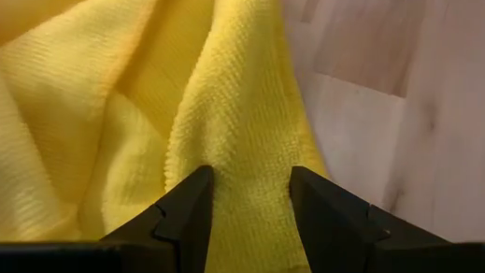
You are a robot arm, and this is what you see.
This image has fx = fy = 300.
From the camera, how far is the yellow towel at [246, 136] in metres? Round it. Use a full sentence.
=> The distance from the camera to the yellow towel at [246, 136] is 0.10 m.
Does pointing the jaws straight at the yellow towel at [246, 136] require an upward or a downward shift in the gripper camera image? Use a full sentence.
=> For the fingers to point right at the yellow towel at [246, 136], the wrist-cam view says move up.
